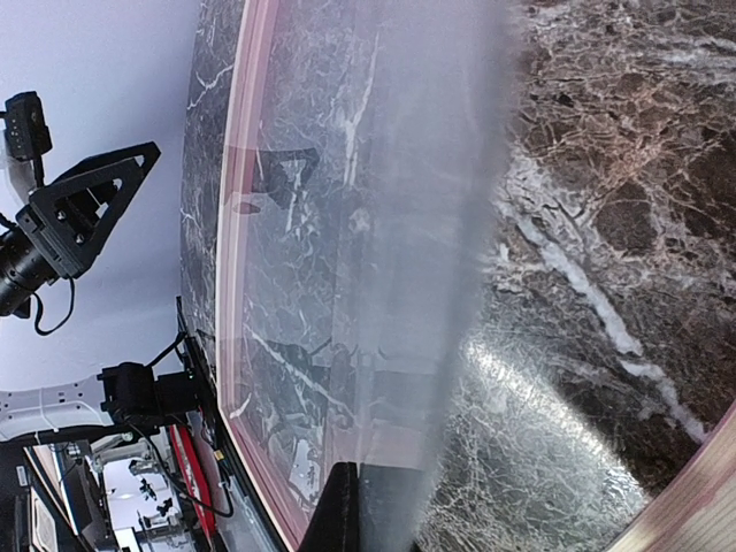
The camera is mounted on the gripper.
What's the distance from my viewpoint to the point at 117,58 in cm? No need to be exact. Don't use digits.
Forty-six centimetres.

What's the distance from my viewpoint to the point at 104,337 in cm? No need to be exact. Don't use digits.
Sixty-four centimetres.

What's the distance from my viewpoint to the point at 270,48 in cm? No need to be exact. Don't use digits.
Twenty-four centimetres.

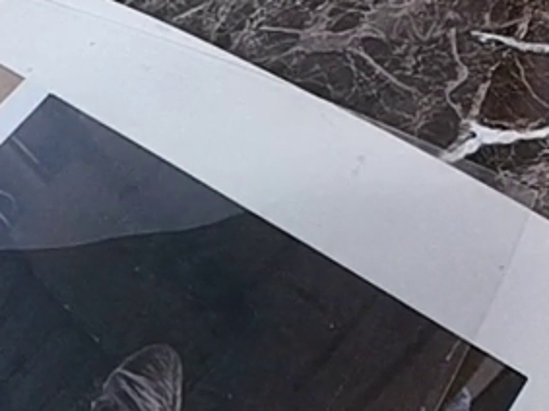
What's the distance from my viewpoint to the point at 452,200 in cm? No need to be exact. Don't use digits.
Twenty-two centimetres.

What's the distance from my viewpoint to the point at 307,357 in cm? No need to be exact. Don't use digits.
Twenty-one centimetres.

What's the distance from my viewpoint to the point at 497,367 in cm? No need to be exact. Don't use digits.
Twenty centimetres.

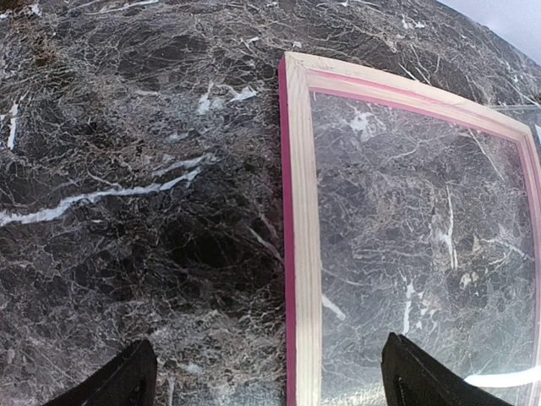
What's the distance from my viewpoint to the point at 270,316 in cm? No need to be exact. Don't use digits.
Sixteen centimetres.

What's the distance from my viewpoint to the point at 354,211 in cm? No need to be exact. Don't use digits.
Nineteen centimetres.

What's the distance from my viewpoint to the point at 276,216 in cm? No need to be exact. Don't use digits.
Eighteen centimetres.

